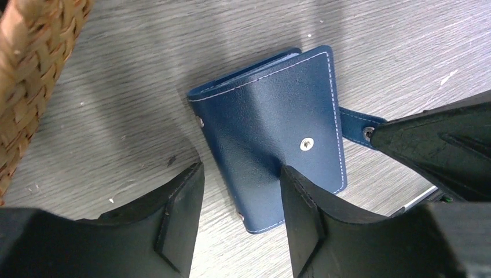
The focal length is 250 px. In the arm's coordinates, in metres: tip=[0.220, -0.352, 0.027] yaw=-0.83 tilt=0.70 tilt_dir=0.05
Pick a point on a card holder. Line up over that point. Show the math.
Card holder: pixel (271, 115)
Where the gripper would land: (240, 170)
Gap right in the picture ≈ 0.013 m
Gap up in the picture ≈ 0.034 m
Picture right, in the arm's axes = (cos(yaw), sin(yaw)) = (cos(-0.83), sin(-0.83)) = (0.675, -0.738)
Picture up, in the arm's axes = (-sin(yaw), cos(yaw)) = (0.738, 0.675)
Move = gap right × picture right + gap up × picture up = 0.013 × (0.675, -0.738) + 0.034 × (0.738, 0.675) = (0.034, 0.013) m
Target = tip + move = (0.220, -0.352) + (0.034, 0.013) = (0.254, -0.339) m
Distance to move = √(0.034² + 0.013²) = 0.036 m
Lined up already (within 0.02 m)? 0.036 ≥ 0.02, so no
